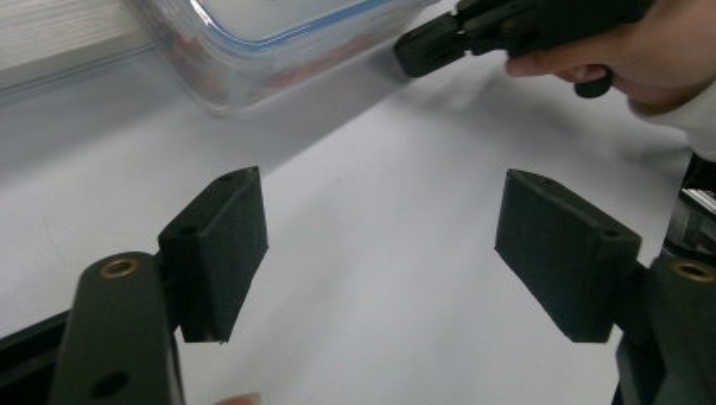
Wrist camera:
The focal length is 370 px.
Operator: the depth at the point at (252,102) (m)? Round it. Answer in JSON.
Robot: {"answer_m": 0.21}
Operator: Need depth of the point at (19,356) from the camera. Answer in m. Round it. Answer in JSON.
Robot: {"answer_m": 0.06}
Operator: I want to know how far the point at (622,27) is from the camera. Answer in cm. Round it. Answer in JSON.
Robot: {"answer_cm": 20}
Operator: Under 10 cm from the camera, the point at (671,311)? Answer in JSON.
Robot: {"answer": true}
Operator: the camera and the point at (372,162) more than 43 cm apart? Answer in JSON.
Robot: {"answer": false}
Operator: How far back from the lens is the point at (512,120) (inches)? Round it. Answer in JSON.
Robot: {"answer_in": 11}
